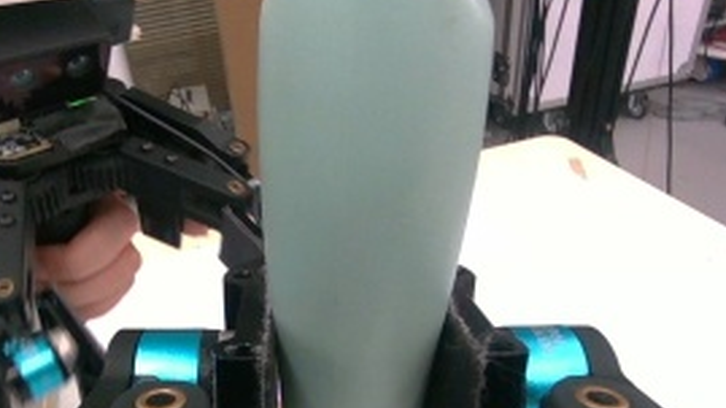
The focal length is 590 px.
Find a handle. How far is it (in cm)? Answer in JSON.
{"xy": [373, 231], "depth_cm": 7.2}
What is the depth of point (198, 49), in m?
2.48
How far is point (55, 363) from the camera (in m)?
0.16
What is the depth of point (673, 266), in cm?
45.2
